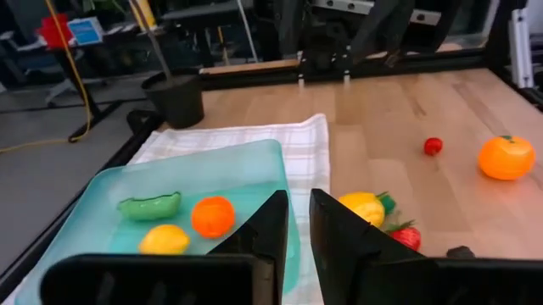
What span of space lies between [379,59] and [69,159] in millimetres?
2463

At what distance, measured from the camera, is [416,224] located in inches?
12.31

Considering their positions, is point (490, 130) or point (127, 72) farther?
point (127, 72)

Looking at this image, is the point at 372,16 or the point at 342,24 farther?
the point at 342,24

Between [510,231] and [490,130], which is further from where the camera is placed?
[490,130]

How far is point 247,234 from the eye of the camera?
69 millimetres

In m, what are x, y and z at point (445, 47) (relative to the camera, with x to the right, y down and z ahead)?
(0.423, -0.267, 0.673)

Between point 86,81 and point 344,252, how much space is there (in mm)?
4425

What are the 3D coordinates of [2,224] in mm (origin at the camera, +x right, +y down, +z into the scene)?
(-1689, 428, 1697)

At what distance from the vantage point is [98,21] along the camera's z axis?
6.615 feet

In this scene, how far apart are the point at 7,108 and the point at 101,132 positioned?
2.047 metres

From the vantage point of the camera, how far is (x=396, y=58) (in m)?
0.611

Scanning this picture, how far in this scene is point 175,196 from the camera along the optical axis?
0.360 metres

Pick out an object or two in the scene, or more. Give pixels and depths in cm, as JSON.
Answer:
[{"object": "lemon", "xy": [164, 241], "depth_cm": 29.8}]

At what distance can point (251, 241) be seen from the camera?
0.213 feet

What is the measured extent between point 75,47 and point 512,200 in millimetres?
2471

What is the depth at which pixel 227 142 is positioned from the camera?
503mm

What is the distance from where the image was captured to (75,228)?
0.310 metres
